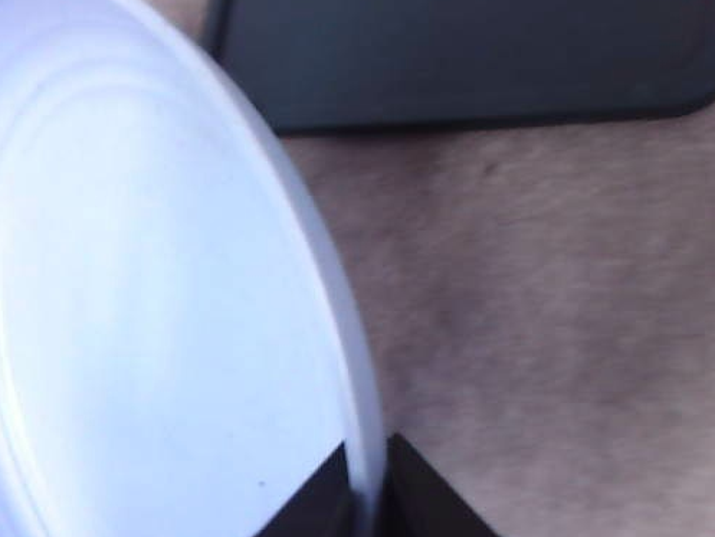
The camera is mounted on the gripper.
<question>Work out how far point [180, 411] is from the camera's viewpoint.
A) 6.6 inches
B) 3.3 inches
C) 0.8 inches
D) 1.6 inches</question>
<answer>A)</answer>
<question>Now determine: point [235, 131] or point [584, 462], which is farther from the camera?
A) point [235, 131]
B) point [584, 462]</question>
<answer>B)</answer>
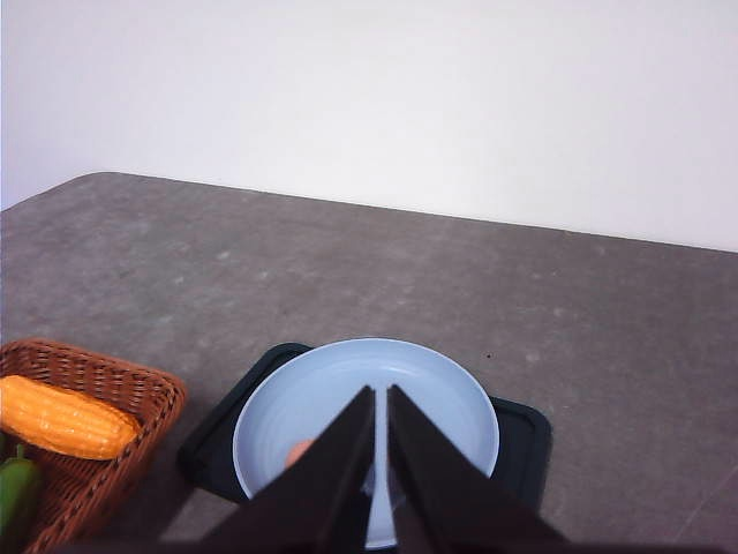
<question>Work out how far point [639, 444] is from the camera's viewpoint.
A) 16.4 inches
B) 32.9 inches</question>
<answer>A)</answer>
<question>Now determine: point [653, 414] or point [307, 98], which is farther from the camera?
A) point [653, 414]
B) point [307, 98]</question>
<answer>B)</answer>
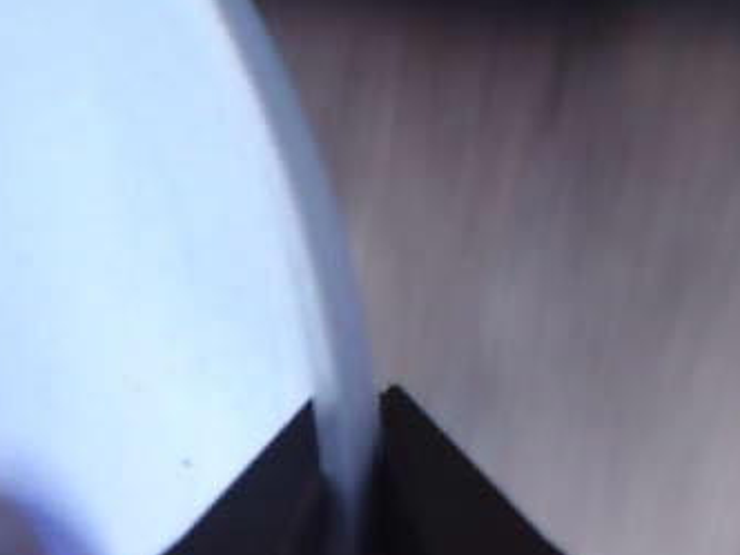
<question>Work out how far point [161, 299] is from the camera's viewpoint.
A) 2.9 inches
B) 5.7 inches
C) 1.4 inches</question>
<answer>B)</answer>
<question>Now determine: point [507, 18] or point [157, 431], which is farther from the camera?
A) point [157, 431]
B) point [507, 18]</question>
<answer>B)</answer>
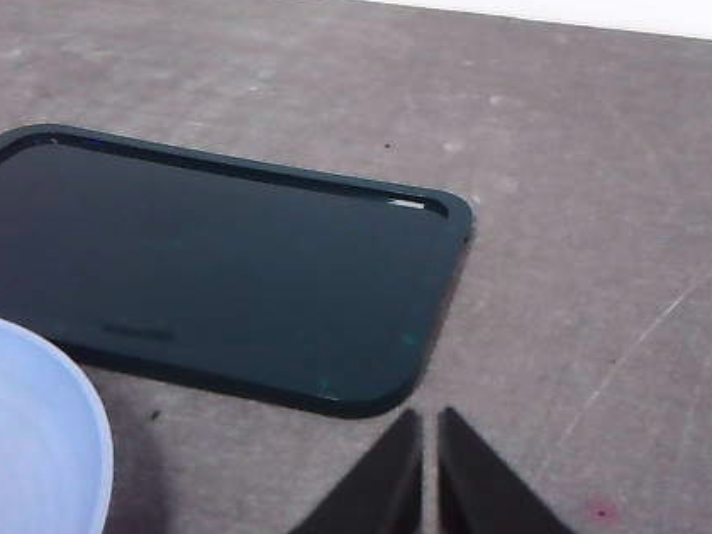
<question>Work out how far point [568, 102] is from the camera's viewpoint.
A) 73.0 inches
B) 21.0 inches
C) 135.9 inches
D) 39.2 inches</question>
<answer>B)</answer>
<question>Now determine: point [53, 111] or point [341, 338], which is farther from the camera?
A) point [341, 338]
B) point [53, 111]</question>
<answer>B)</answer>
